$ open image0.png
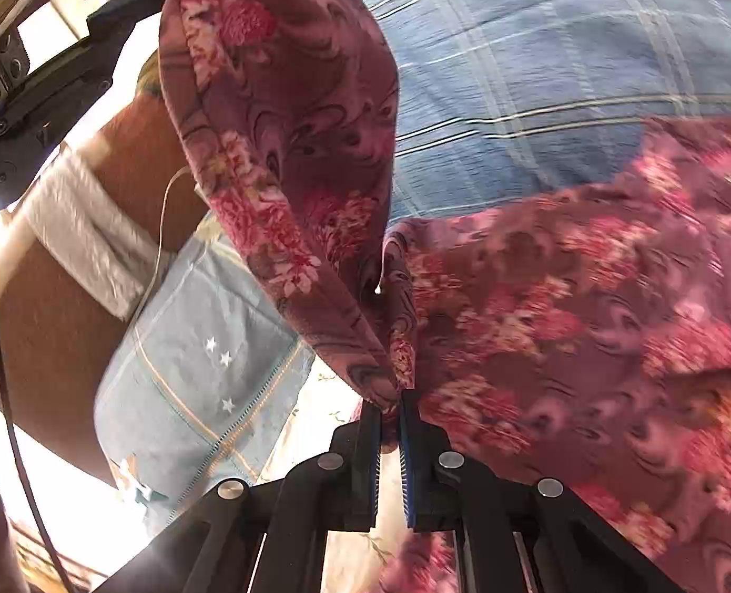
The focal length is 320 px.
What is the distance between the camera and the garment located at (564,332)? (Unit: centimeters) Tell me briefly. Roughly 14.4cm from the viewpoint.
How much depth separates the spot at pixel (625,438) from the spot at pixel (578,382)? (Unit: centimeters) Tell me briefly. The spot at pixel (578,382) is 3.1cm farther back.
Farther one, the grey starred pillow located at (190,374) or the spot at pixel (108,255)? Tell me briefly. The spot at pixel (108,255) is farther.
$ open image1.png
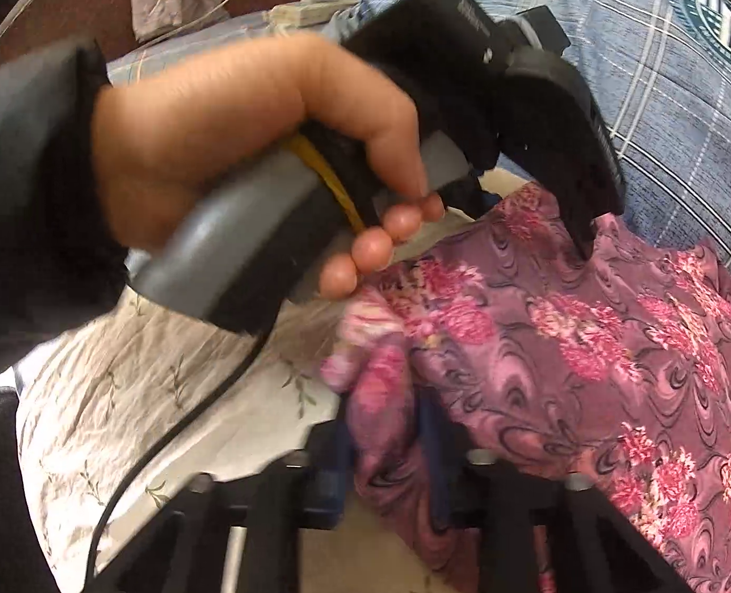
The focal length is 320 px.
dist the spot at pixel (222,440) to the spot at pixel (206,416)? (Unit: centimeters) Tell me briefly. I'd say 1.3cm.
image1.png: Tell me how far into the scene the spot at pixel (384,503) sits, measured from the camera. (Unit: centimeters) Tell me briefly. Approximately 9.2cm.
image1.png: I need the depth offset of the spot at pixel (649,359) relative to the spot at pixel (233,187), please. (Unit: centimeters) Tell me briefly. Depth difference is 3.6cm.
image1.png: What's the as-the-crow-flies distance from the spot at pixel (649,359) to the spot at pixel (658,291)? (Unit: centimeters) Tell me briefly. Around 6.0cm.
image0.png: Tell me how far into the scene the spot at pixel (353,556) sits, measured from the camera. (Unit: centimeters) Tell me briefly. 14.7cm.
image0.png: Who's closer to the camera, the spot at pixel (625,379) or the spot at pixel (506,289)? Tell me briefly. The spot at pixel (625,379).
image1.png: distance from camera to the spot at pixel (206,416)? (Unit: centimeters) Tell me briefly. Around 11.6cm.
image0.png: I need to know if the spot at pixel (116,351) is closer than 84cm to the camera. yes
